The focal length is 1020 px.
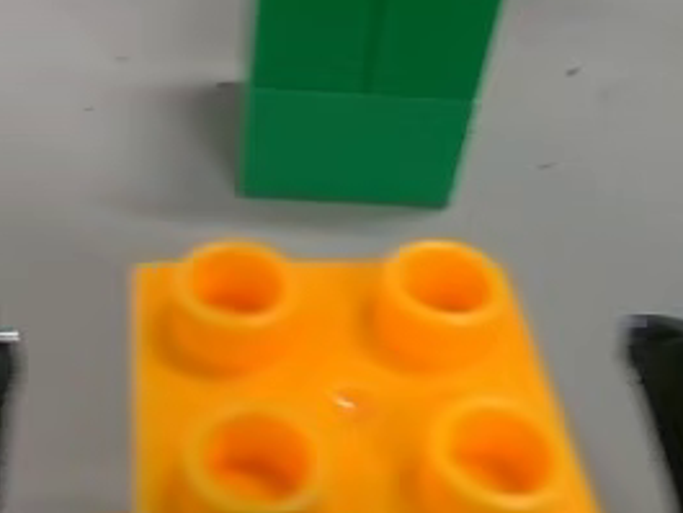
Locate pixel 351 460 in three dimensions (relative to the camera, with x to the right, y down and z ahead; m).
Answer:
(0.001, 0.015, 0.074)

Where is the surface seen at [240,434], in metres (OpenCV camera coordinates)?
(-0.007, 0.013, 0.071)

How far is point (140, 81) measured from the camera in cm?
16.6

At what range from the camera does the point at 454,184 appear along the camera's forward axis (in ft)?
0.492

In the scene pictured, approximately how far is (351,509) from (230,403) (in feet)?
0.044

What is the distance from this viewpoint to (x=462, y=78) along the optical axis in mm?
139

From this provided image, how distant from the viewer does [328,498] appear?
2.80 inches

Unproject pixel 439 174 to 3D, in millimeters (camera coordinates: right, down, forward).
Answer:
(14, -12, 148)

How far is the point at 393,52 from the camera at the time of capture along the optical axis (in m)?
0.136

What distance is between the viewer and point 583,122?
0.569ft

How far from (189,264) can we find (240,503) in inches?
0.94

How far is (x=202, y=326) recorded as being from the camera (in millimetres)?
78

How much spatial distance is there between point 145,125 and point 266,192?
0.97 inches

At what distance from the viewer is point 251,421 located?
0.233ft

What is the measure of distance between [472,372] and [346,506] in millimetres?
17

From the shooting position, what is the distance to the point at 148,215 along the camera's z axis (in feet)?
0.466

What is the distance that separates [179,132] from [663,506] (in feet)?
0.291
